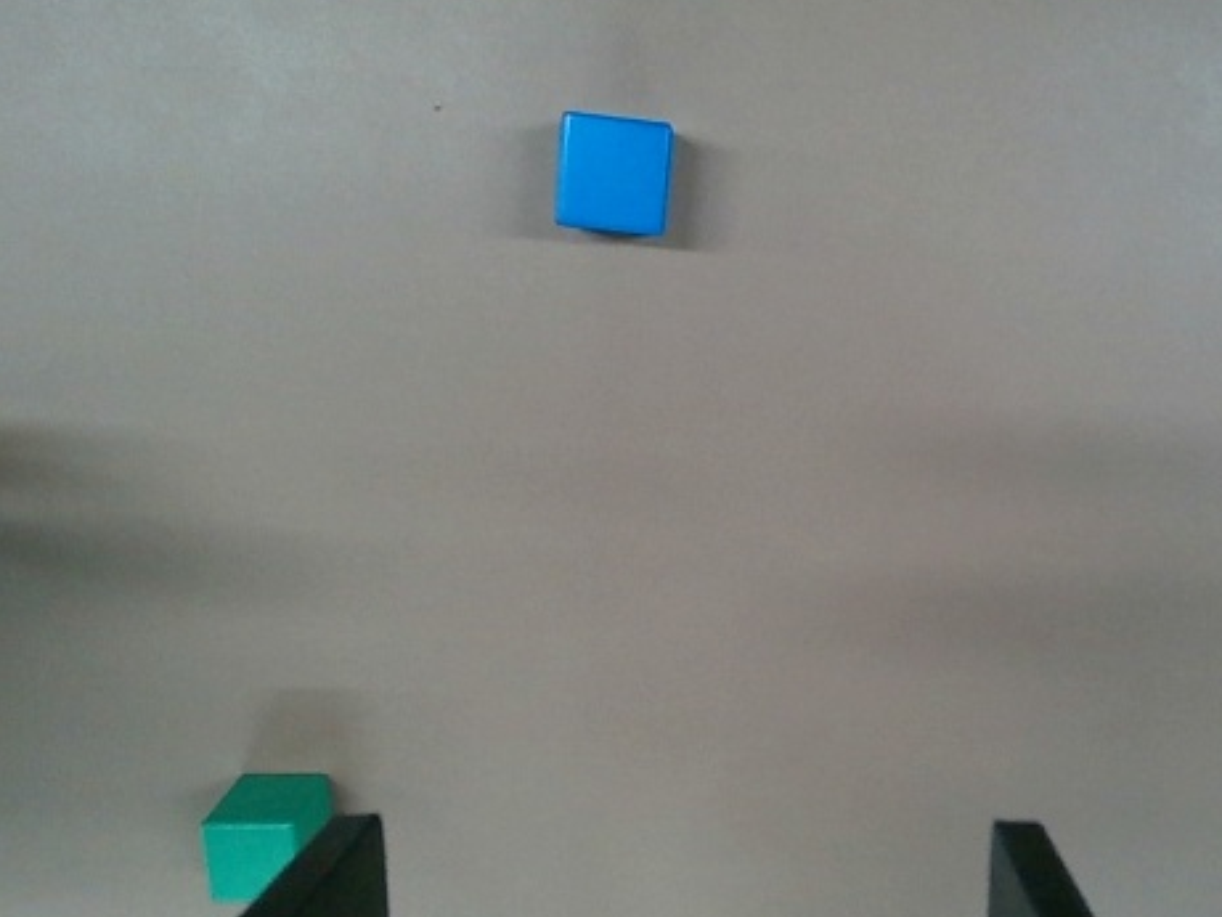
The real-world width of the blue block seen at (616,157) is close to 4.8 cm.
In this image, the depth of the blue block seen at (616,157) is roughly 45.6 cm.
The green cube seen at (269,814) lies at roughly 54.1 cm from the camera.
